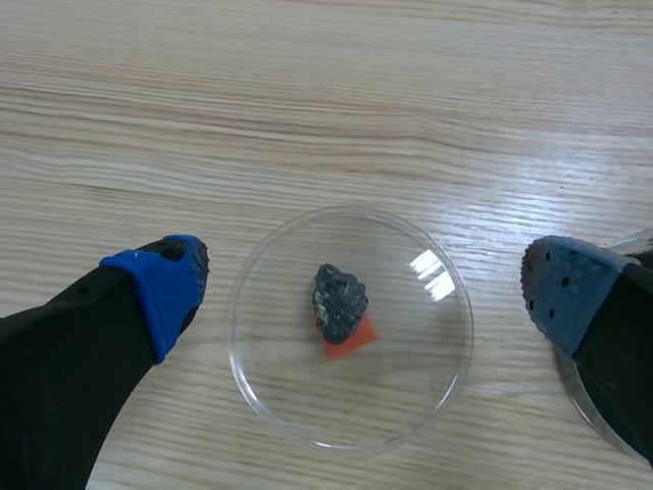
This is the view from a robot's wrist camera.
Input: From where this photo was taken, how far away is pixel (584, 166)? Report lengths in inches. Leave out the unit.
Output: 7.0
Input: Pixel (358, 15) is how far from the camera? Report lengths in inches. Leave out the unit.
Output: 8.1
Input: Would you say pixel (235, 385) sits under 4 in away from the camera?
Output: No.
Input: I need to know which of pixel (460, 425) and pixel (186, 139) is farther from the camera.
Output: pixel (186, 139)
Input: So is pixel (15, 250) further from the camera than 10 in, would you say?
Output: No.
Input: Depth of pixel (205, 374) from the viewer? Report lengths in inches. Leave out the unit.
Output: 6.4
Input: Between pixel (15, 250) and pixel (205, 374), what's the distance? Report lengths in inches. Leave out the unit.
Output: 4.2
